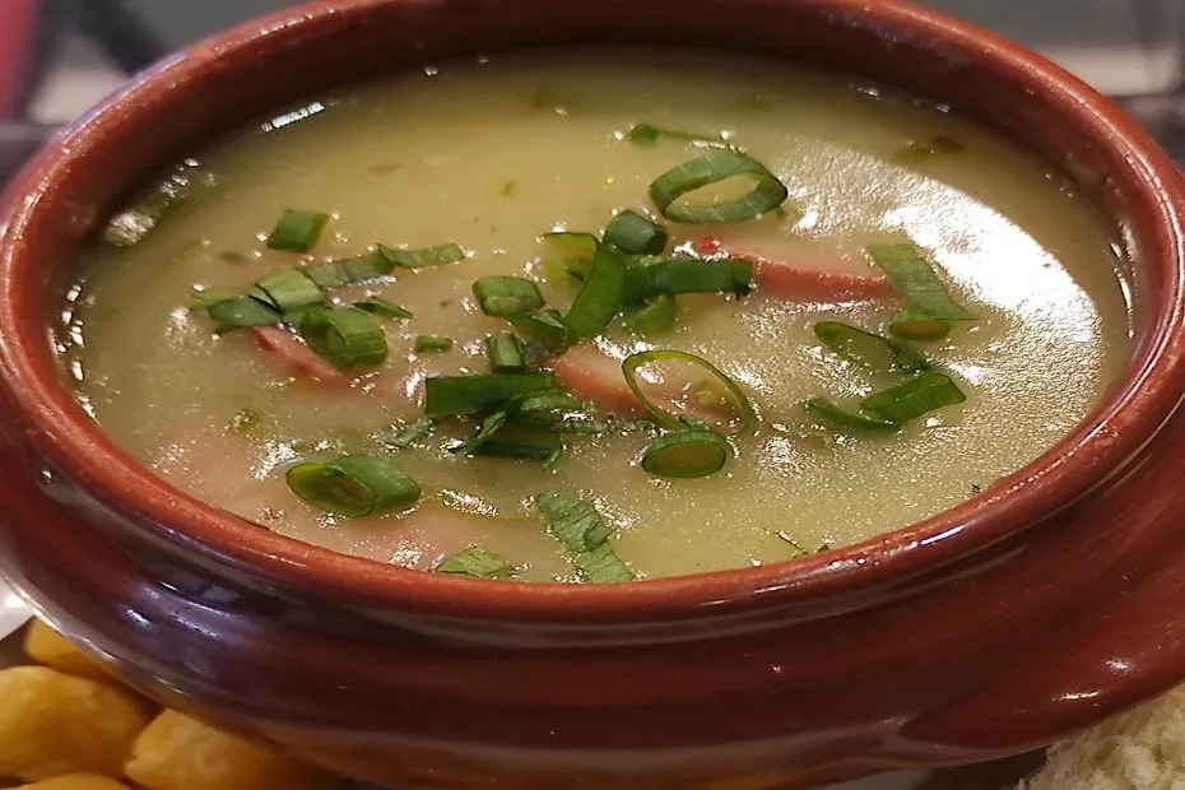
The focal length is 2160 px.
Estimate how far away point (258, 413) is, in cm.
22.5
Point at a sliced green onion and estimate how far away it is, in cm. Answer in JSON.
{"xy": [698, 362], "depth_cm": 22.2}
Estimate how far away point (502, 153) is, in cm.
26.3
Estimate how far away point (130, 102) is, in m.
0.244
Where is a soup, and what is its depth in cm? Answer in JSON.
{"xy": [594, 320], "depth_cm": 23.0}
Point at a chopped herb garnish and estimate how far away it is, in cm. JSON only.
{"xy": [714, 175], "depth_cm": 24.6}
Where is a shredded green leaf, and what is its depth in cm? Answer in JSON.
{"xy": [918, 280], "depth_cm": 23.7}
